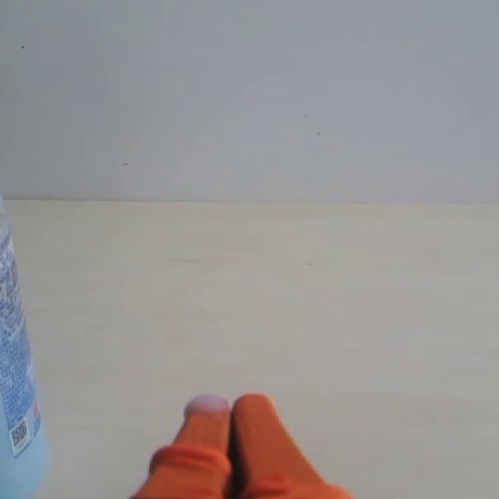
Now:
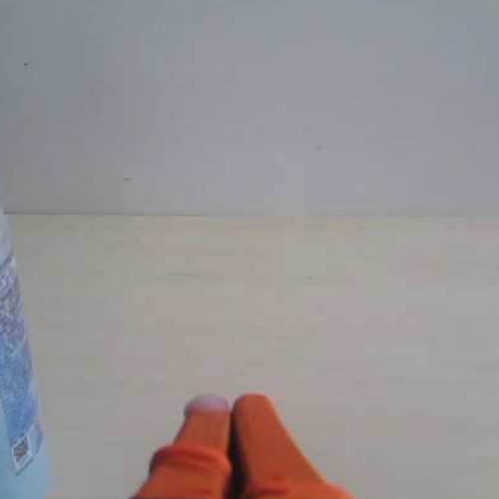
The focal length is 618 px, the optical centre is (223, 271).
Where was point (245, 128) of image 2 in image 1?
[245, 113]
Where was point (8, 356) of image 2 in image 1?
[5, 339]
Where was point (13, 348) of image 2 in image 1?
[10, 332]
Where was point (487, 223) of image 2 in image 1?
[487, 209]
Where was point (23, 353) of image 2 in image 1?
[20, 337]
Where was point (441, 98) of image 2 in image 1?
[443, 83]
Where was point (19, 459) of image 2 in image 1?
[17, 443]
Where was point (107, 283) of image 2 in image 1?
[105, 268]
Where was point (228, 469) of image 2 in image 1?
on the gripper
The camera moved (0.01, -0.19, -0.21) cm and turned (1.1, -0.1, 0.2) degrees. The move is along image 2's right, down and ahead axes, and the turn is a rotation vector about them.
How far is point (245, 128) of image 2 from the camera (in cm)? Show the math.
In image 1: (245, 113)
Lens distortion: small
Without the rotation = (245, 113) rotated by (-1.1, 0.1, -0.2) degrees = (245, 125)
Shift in y = 125 − 128 = -3 px, too small to triangulate
Depth by eye ≈ 66.5 cm
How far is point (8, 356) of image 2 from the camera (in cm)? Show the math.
In image 1: (5, 339)
Lens distortion: small
Without the rotation = (5, 339) rotated by (-1.1, 0.1, -0.2) degrees = (6, 352)
Shift in y = 352 − 356 = -4 px, too small to triangulate
Depth by eye ≈ 29.5 cm
